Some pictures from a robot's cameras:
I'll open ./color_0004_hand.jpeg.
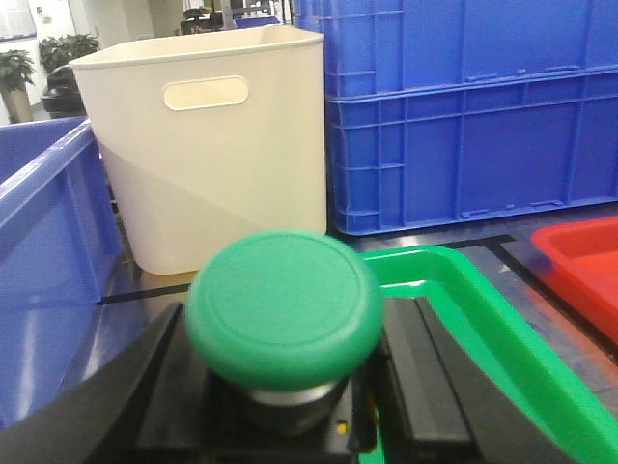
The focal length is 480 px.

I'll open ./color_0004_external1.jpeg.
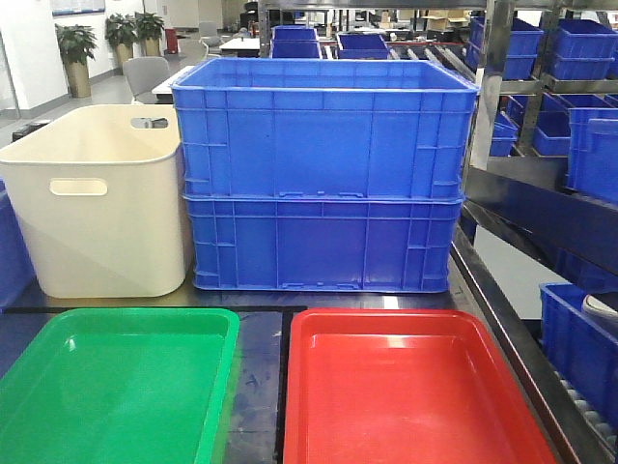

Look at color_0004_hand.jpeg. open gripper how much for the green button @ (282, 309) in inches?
About 1.4 in across.
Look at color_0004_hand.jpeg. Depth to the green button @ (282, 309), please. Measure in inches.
3.3 in or so.
